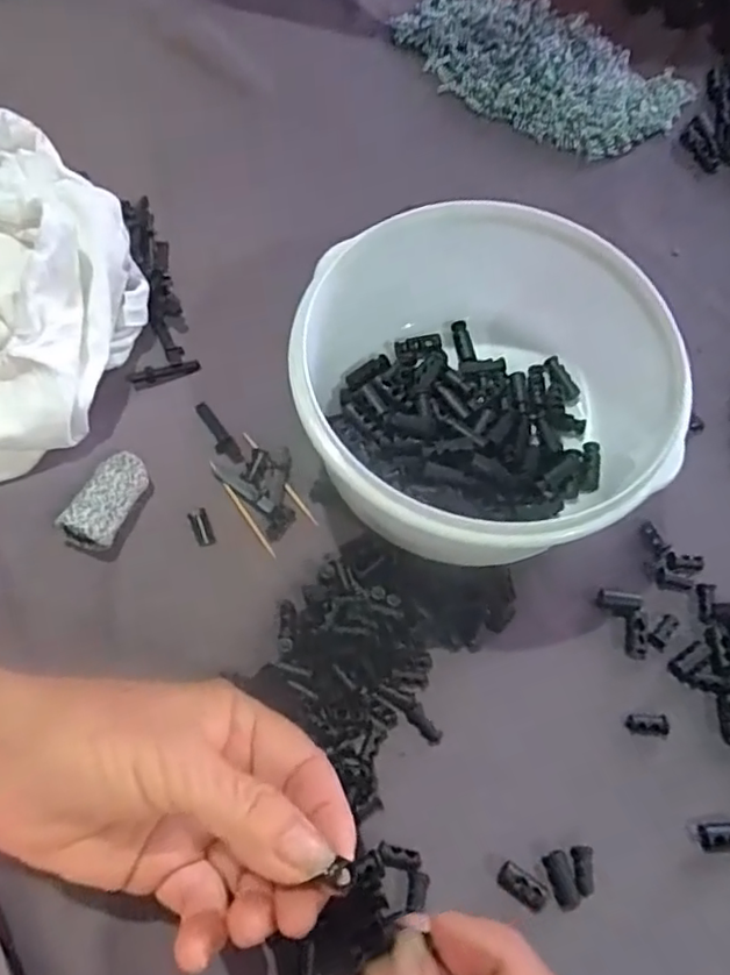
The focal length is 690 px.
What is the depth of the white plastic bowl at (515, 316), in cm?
31.6
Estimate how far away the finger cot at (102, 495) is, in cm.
32.3
